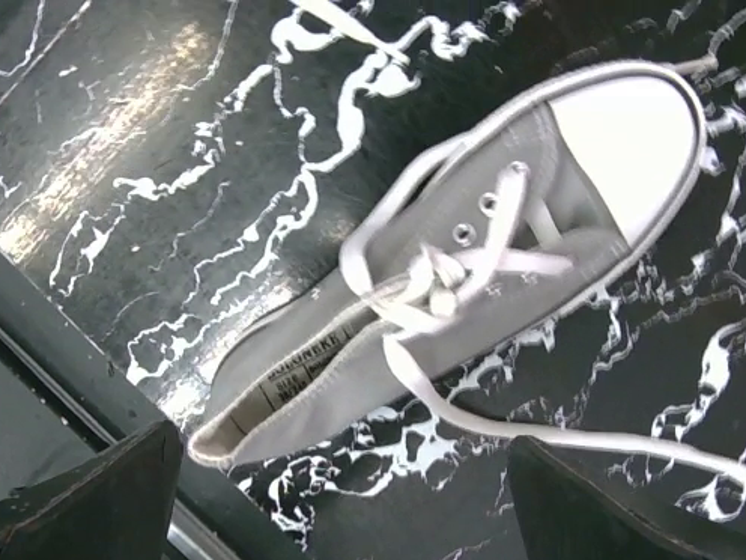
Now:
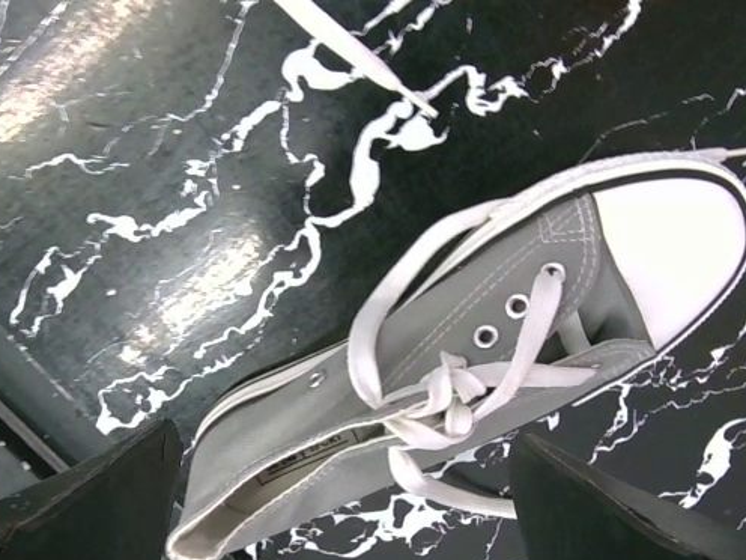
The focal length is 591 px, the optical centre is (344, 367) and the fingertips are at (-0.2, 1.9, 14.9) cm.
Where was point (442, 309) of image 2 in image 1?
[423, 217]
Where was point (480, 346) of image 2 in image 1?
[459, 242]
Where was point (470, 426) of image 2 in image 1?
[454, 309]
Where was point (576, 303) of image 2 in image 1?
[541, 193]
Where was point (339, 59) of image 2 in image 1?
[319, 21]
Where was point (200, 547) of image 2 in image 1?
[218, 450]
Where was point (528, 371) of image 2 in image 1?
[503, 254]
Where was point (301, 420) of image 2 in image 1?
[304, 326]
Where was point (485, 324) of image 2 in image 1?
[461, 222]
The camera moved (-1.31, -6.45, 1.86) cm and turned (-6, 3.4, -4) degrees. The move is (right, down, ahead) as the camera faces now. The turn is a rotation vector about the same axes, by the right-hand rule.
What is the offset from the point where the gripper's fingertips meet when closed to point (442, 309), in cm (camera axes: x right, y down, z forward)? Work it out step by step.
In image 1: (423, 217)
Lens distortion: small
Without the rotation = (423, 217) rotated by (6, -3.4, 4) degrees = (402, 155)
Shift in y = 155 − 309 = -154 px
Pixels from centre = 155 − 367 = -212 px
Depth = (focal length × move down − pixels from centre × move ahead) ÷ shift = (591 × (-6.45) − (-212) × 1.86) ÷ (-154) = (-3811.95 − (-394.32)) ÷ (-154) = -3417.63 ÷ (-154) = 22.2 cm
Right of the camera = (x − centre x) × depth ÷ focal length = (442 − 344) × 22.2 ÷ 591 = 3.7 cm
Down from the camera = (y − centre y) × depth ÷ focal length = (309 − 367) × 22.2 ÷ 591 = -2.2 cm
Offset = (right, down, depth) − fingertips = (3.7, -2.2, 22.2) − (-0.2, 1.9, 14.9) = (3.9, -4.1, 7.3) cm
Between the fingers? no
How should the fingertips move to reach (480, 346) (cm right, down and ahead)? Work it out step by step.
In image 1: (459, 242)
Lens distortion: small
Without the rotation = (459, 242) rotated by (6, -3.4, 4) degrees = (436, 185)
Shift in y = 185 − 346 = -161 px
Pixels from centre = 185 − 367 = -182 px
Depth = (focal length × move down − pixels from centre × move ahead) ÷ shift = (591 × (-6.45) − (-182) × 1.86) ÷ (-161) = (-3811.95 − (-338.52)) ÷ (-161) = -3473.43 ÷ (-161) = 21.6 cm
Right of the camera = (x − centre x) × depth ÷ focal length = (480 − 344) × 21.6 ÷ 591 = 5.0 cm
Down from the camera = (y − centre y) × depth ÷ focal length = (346 − 367) × 21.6 ÷ 591 = -0.8 cm
Offset = (right, down, depth) − fingertips = (5.0, -0.8, 21.6) − (-0.2, 1.9, 14.9) = (5.2, -2.7, 6.7) cm
Between the fingers? no
